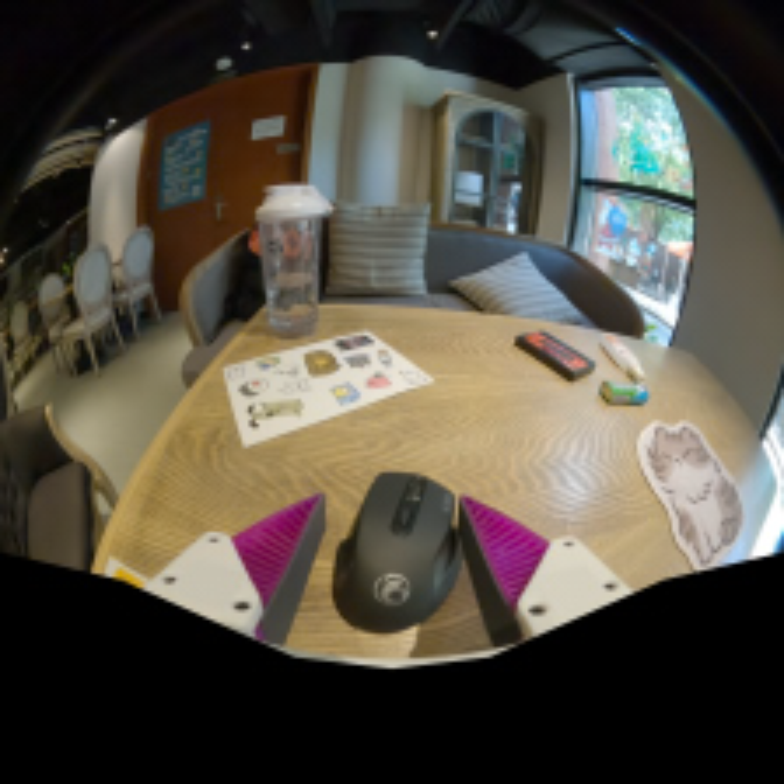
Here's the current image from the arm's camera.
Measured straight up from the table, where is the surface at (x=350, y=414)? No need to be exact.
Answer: Measured up from the table, the surface at (x=350, y=414) is at 0 millimetres.
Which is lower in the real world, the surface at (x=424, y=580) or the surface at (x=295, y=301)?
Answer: Of the surface at (x=424, y=580) and the surface at (x=295, y=301), the surface at (x=424, y=580) is lower.
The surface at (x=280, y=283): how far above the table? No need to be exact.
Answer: Measured up from the table, the surface at (x=280, y=283) is at 88 millimetres.
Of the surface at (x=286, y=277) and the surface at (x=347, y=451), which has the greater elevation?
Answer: Of the surface at (x=286, y=277) and the surface at (x=347, y=451), the surface at (x=286, y=277) is higher.
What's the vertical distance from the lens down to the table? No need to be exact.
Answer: The camera is 197 millimetres above the table.
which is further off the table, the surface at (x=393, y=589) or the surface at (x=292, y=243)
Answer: Of the surface at (x=393, y=589) and the surface at (x=292, y=243), the surface at (x=292, y=243) is higher.
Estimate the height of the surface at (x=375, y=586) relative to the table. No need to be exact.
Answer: Relative to the table, the height of the surface at (x=375, y=586) is 32 millimetres.
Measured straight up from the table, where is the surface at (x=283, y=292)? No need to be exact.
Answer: Relative to the table, the height of the surface at (x=283, y=292) is 74 millimetres.
